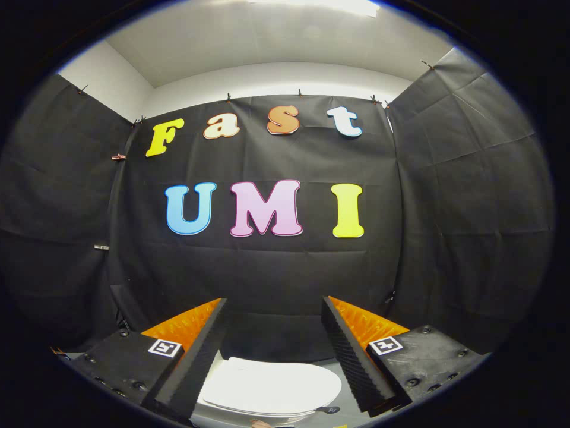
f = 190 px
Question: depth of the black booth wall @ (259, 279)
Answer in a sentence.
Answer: As far as I can tell, the black booth wall @ (259, 279) is 840 millimetres from the camera.

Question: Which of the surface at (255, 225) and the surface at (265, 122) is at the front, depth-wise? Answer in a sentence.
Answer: In the comparison between the surface at (255, 225) and the surface at (265, 122), the closer to the camera is the surface at (255, 225).

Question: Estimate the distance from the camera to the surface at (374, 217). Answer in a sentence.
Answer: As far as I can tell, the surface at (374, 217) is 894 millimetres from the camera.

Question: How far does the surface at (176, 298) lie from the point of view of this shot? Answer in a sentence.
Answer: The distance between the lens and the surface at (176, 298) is 829 millimetres.

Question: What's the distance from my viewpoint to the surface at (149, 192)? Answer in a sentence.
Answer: Along the camera's viewing axis, the surface at (149, 192) is 985 millimetres out.

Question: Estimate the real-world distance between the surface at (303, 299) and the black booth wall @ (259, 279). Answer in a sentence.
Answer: The actual distance between the surface at (303, 299) and the black booth wall @ (259, 279) is close to 233 millimetres.

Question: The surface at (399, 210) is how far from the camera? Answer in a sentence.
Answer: The surface at (399, 210) appears at a camera distance of 898 millimetres.

